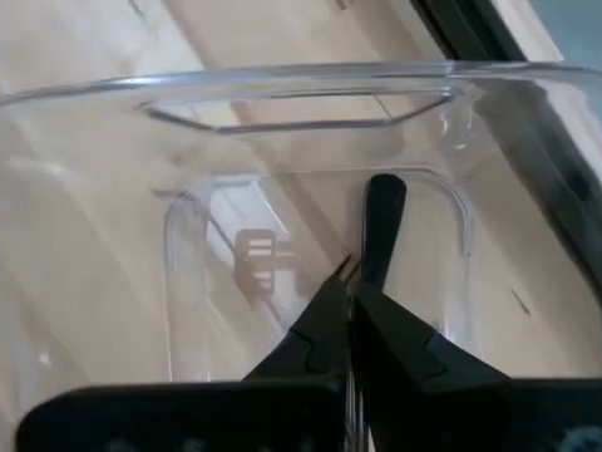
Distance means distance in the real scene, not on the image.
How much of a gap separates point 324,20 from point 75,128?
0.127 meters

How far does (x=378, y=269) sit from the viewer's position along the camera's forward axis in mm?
184

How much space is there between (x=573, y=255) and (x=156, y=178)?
197mm

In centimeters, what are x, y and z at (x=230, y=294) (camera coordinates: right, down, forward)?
(-3.3, 3.2, 19.5)

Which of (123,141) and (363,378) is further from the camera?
(123,141)

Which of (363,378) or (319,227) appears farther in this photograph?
(319,227)

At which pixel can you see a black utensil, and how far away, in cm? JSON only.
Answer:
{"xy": [383, 232], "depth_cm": 18.3}

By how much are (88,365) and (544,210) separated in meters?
0.229

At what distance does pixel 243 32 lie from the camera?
18.7 centimetres

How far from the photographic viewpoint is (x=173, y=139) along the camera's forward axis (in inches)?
7.57

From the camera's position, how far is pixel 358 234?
0.188 m

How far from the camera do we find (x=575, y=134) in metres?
0.166

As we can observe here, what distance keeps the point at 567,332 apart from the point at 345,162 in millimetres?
130

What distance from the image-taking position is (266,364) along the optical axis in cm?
6.3

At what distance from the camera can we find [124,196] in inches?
7.71

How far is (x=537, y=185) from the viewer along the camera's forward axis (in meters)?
0.179

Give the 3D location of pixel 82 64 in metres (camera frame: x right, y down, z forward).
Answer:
(-0.103, -0.076, 0.194)

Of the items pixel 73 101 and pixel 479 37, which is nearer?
pixel 479 37
